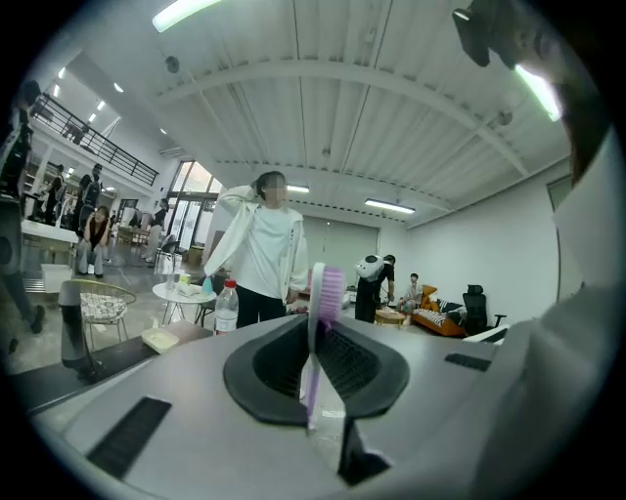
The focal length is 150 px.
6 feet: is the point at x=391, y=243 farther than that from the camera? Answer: yep
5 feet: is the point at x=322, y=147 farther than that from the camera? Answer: yep
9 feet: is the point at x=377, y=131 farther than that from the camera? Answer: nope
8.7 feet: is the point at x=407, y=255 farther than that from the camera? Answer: yep
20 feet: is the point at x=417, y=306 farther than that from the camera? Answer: nope
